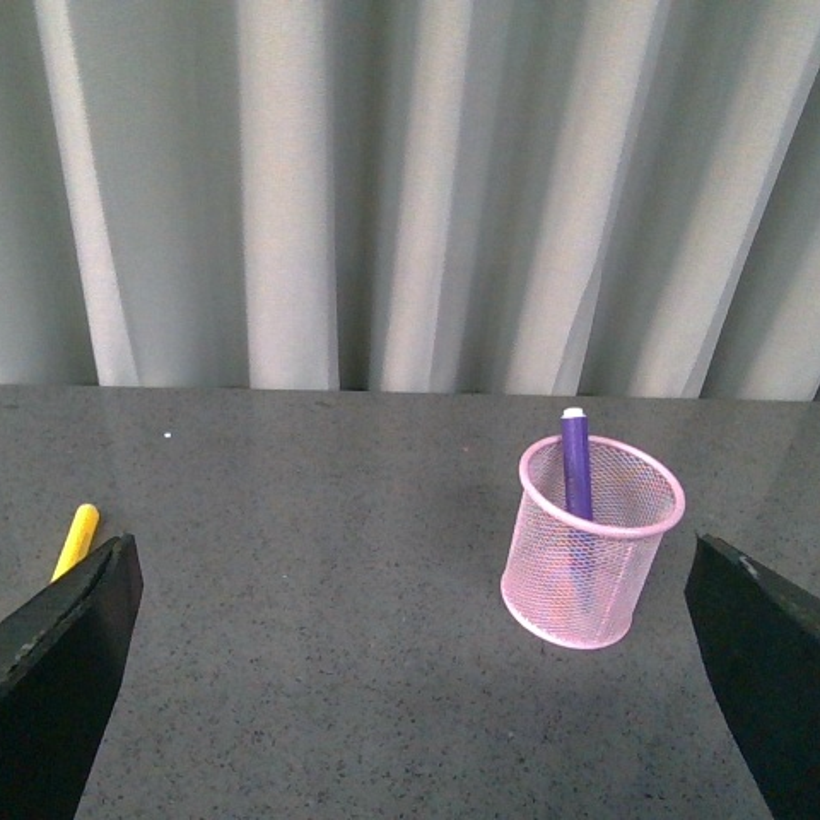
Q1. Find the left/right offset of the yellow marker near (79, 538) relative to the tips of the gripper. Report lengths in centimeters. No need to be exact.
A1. 18 cm left.

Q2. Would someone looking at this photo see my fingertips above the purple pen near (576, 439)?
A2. No.

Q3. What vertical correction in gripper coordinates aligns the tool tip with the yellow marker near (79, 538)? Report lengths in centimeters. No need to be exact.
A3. 22 cm down.

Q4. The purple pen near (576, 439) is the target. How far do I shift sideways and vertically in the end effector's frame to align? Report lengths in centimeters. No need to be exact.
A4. 13 cm right, then 14 cm down.

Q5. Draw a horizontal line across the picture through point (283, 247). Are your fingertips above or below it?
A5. Below.

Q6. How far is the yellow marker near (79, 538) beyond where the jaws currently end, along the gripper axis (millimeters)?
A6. 274 mm.

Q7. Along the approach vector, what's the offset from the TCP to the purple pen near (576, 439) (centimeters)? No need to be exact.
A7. 26 cm.

